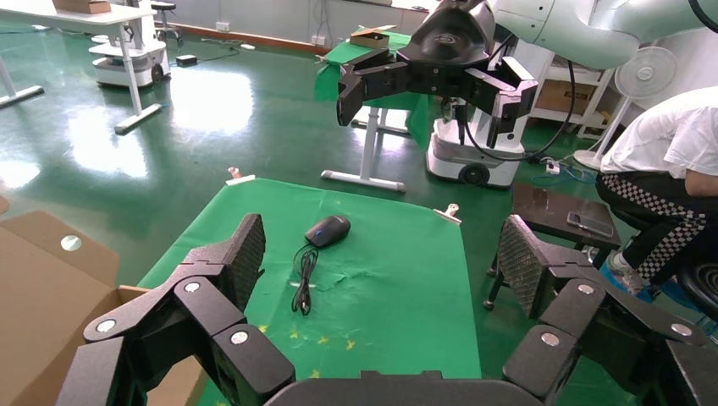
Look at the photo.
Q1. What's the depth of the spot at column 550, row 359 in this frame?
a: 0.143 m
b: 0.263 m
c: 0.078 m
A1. c

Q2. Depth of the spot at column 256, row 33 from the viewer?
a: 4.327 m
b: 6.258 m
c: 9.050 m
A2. a

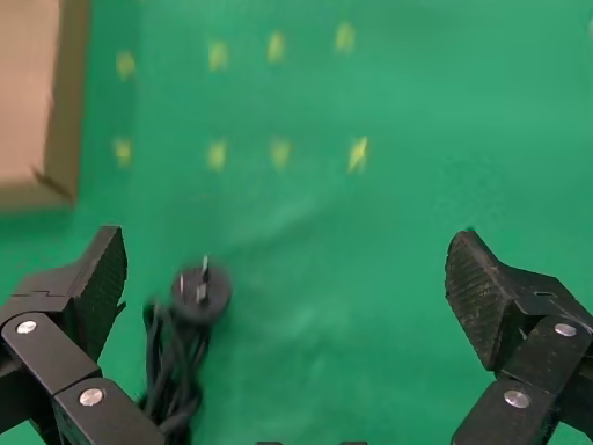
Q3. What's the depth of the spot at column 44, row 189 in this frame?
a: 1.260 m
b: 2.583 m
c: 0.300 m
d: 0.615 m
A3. c

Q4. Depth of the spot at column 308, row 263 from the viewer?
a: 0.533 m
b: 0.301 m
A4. b

